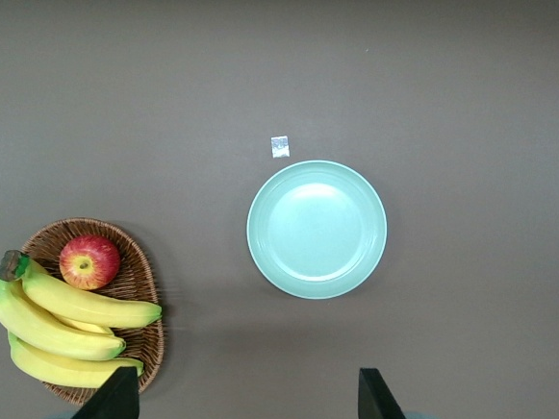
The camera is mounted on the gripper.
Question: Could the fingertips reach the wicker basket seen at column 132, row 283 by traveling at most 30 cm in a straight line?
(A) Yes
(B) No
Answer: B

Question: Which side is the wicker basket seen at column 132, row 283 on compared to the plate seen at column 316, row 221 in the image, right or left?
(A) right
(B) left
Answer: B

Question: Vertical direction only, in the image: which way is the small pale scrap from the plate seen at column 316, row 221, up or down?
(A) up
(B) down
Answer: A

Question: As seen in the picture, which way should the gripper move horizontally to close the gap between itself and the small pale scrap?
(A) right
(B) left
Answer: A

